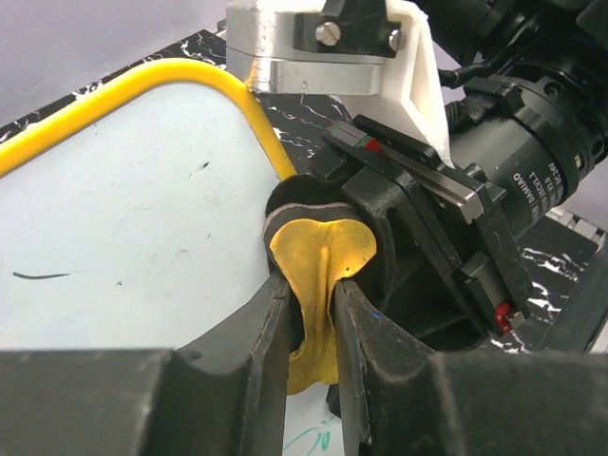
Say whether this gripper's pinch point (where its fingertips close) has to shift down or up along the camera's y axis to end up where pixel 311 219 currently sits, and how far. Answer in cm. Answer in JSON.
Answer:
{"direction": "up", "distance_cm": 2.2}

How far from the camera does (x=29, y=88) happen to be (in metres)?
0.599

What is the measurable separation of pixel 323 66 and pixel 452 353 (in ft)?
0.303

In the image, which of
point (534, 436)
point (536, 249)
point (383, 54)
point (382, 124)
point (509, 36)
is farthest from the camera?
point (536, 249)

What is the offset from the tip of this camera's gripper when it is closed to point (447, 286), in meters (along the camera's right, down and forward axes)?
(0.051, 0.003, 0.001)

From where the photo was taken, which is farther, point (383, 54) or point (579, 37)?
point (579, 37)

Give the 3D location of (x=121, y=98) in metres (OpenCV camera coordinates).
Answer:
(-0.048, -0.034, 0.109)

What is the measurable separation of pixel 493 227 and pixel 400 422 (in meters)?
0.107

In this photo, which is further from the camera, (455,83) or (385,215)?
(455,83)

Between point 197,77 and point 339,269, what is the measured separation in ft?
0.227

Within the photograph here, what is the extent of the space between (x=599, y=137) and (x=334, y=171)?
99mm

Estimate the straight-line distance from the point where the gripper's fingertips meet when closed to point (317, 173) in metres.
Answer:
0.040

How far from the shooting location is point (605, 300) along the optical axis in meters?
0.413

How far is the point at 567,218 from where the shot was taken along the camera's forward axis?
1.555ft

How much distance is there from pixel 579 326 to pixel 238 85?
426mm

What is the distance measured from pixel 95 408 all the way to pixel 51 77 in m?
0.720

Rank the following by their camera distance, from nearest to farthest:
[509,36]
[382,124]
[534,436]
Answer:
[534,436], [382,124], [509,36]

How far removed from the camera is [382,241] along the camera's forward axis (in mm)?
130

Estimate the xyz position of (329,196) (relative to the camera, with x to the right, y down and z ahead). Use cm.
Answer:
(0.8, -1.0, 13.4)

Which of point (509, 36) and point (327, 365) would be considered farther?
point (509, 36)

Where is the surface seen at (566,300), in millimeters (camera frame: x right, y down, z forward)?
(271, 75, 410)

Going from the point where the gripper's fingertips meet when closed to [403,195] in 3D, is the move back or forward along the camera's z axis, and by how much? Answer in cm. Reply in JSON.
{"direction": "back", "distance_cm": 2.3}

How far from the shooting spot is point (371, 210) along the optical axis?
0.411ft

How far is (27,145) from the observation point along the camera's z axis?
0.104 metres

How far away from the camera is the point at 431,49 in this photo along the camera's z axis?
0.376ft

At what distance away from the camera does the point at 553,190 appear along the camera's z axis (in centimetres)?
15.0

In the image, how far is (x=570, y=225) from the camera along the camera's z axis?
0.468 m
